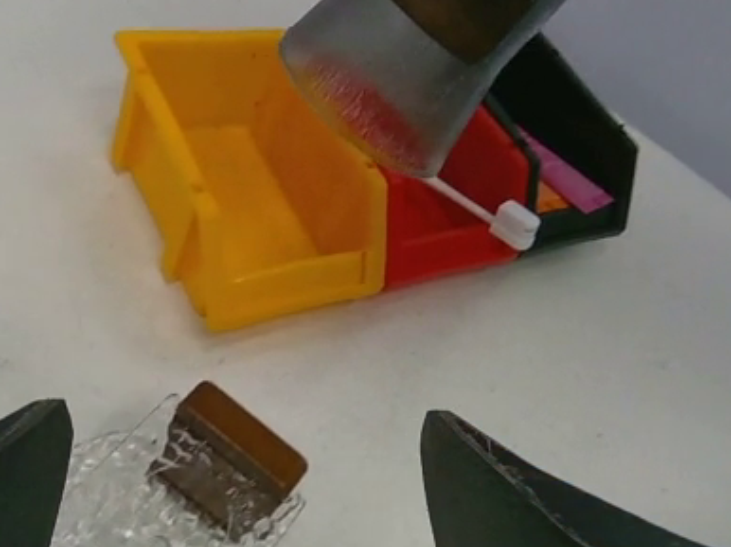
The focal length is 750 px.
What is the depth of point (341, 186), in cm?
46.3
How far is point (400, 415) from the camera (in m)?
0.446
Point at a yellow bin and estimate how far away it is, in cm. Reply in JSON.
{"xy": [264, 205], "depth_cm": 50.1}
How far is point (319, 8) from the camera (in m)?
0.271
